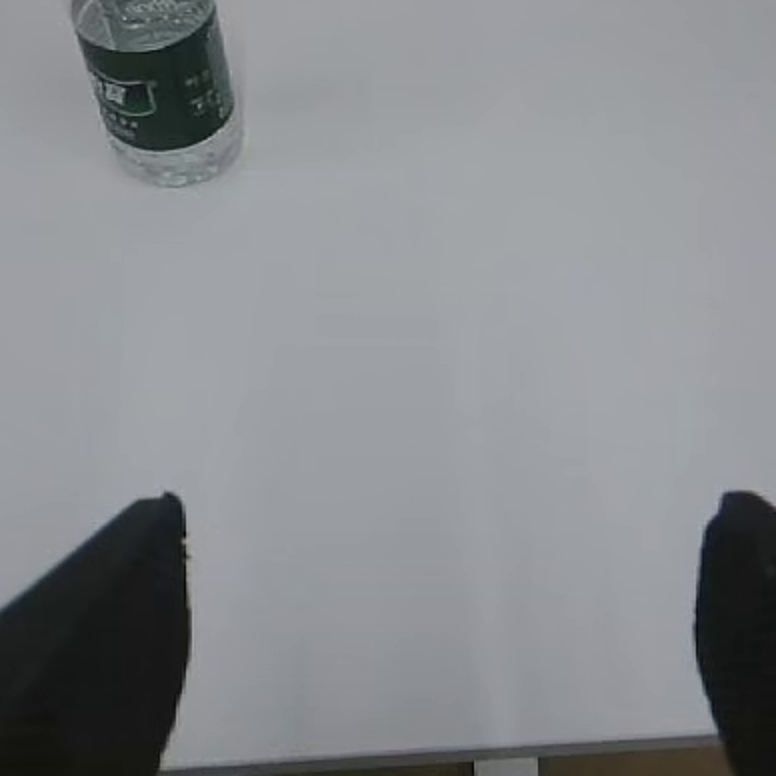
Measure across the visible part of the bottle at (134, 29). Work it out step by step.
Physical span ~ 5.1 cm
Endpoints: (77, 41), (216, 12)
Apparent span = sqrt((216 - 77)**2 + (41 - 12)**2) = 142 px
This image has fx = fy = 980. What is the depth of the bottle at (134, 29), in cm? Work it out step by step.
Depth = focal length * physical span / apparent span = 980 * 5.1 / 142 = 35.2 cm
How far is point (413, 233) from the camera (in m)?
0.41
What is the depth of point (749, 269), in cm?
41.3
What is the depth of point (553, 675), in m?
0.31
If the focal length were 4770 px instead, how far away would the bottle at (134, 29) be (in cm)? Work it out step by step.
Depth = focal length * physical span / apparent span = 4770 * 5.1 / 142 = 171.3 cm
